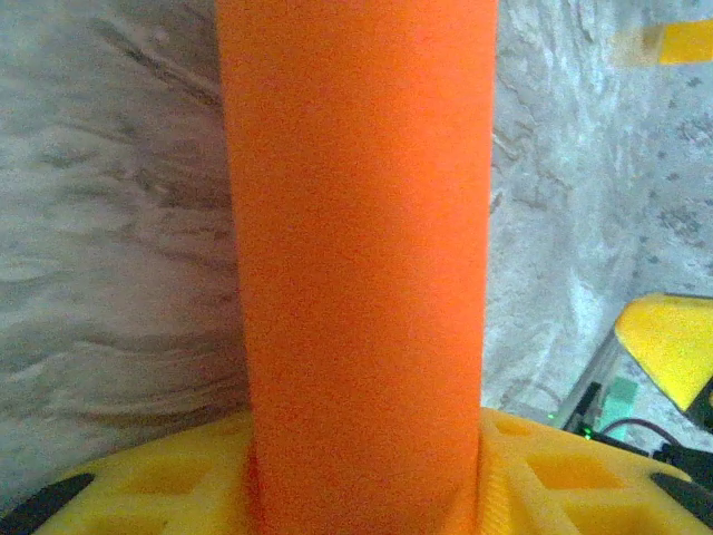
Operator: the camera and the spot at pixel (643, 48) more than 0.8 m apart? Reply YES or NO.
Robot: NO
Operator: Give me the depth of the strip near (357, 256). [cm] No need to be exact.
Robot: 5 cm
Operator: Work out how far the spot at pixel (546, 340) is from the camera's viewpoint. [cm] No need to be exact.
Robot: 28 cm
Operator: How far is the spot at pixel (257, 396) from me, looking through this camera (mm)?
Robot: 58 mm
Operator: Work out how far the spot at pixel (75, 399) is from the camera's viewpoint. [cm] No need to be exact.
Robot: 7 cm
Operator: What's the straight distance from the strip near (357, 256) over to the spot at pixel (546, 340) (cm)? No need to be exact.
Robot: 27 cm
